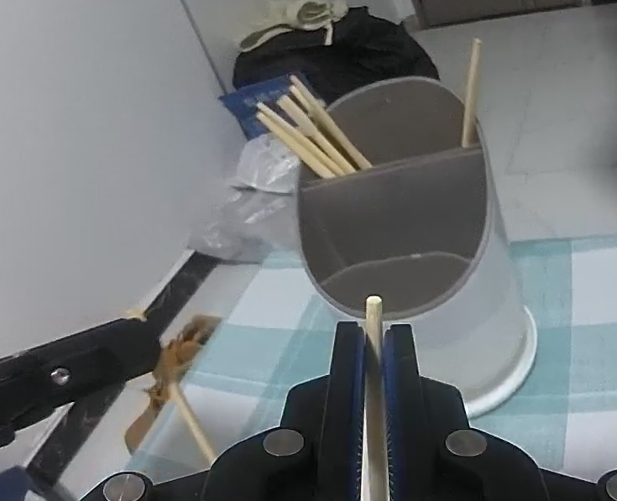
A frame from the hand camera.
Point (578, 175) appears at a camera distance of 108.9 centimeters.
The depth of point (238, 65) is 143.3 centimeters.
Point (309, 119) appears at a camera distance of 29.3 centimeters.
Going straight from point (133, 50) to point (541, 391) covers 122.7 centimeters.
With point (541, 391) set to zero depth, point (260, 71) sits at 107.4 centimeters.
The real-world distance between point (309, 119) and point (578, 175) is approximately 102.0 centimeters.
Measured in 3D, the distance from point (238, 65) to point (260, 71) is 11.3 centimeters.
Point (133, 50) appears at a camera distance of 119.1 centimeters.
